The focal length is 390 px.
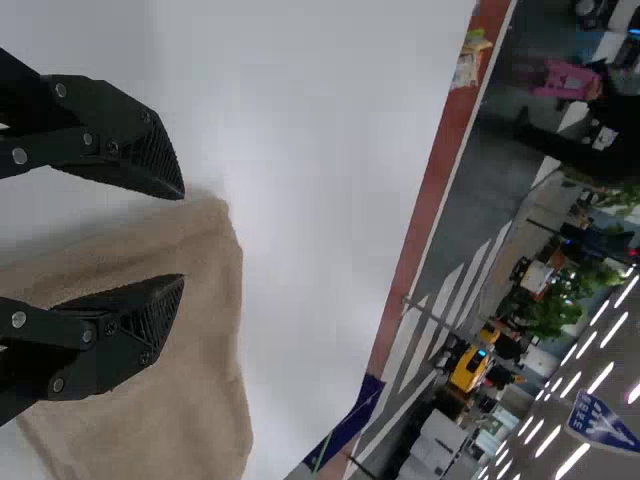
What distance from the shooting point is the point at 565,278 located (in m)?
10.681

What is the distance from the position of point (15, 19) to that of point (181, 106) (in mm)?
92

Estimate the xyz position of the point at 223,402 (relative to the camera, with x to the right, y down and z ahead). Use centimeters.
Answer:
(-9.8, 17.1, 40.1)

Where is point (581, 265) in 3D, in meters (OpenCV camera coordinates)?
(7.128, 0.798, 10.582)

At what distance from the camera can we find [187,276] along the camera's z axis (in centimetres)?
28.8

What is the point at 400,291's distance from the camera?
11.819 feet

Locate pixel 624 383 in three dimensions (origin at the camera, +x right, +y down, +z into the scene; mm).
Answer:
(5402, 2611, 6883)

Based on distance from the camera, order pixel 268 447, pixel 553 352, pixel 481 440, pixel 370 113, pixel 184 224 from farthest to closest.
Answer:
1. pixel 553 352
2. pixel 481 440
3. pixel 268 447
4. pixel 370 113
5. pixel 184 224

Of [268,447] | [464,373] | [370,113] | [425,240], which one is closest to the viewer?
[370,113]

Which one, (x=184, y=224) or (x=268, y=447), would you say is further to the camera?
(x=268, y=447)

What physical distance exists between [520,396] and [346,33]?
32.651 ft

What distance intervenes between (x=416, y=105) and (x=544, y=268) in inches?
374.38

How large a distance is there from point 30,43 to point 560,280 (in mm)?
12582

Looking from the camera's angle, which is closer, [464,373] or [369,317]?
[369,317]

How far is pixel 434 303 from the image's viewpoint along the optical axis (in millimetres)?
4853

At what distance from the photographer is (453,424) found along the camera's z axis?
25.694ft

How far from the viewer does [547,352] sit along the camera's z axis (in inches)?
398.90

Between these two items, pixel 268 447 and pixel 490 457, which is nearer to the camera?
pixel 268 447

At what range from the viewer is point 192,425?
0.378 metres

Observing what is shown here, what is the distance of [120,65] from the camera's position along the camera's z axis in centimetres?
21.4

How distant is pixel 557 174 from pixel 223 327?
828.5 cm

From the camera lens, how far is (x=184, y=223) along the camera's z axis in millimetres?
279

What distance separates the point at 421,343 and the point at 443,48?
5411 mm
